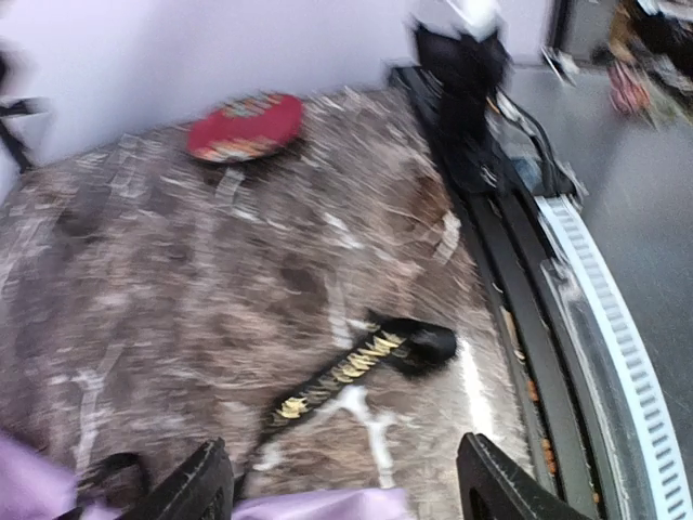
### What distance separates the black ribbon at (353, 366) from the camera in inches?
Approx. 9.9 inches

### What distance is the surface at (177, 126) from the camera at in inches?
Approx. 19.1 inches

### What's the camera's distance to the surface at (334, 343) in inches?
Approx. 10.4 inches

